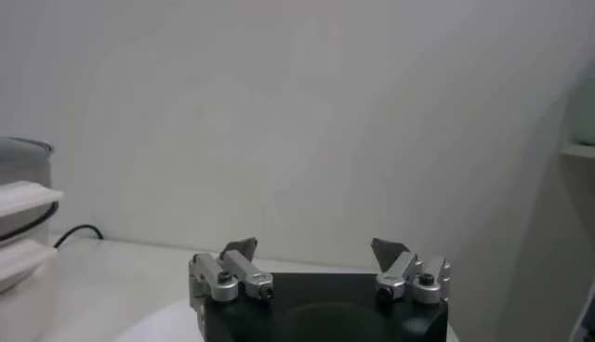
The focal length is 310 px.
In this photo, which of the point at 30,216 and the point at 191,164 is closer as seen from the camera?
the point at 30,216

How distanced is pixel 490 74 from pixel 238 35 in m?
0.441

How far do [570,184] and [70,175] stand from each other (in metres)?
0.953

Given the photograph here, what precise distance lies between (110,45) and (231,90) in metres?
0.243

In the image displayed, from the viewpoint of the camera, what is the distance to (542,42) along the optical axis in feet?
1.637

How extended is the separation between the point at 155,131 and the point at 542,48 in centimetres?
69.6

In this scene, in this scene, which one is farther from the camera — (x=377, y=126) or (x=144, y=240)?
(x=144, y=240)

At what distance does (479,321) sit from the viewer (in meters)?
0.608

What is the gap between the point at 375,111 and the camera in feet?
1.775

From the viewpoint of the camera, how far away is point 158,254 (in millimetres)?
591

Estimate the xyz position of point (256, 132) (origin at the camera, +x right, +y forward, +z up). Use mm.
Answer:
(-83, 567, 74)

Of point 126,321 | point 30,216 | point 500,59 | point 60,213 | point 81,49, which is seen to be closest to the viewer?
point 30,216

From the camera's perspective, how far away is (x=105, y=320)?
404 millimetres

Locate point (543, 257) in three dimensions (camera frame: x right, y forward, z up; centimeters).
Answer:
(45.9, 57.1, -16.2)

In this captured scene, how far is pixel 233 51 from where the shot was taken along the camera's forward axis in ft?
1.787

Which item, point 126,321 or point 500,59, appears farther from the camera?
point 500,59

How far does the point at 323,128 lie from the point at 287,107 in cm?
7.5

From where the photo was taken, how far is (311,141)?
560 mm

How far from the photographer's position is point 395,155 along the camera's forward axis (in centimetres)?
55.2

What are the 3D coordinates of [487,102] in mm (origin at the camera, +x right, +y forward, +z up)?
(323, 523, 120)

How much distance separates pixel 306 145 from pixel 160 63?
309 mm

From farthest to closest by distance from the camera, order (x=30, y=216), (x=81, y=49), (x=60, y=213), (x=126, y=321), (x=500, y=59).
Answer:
(x=60, y=213)
(x=81, y=49)
(x=500, y=59)
(x=126, y=321)
(x=30, y=216)

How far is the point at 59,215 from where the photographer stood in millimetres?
630
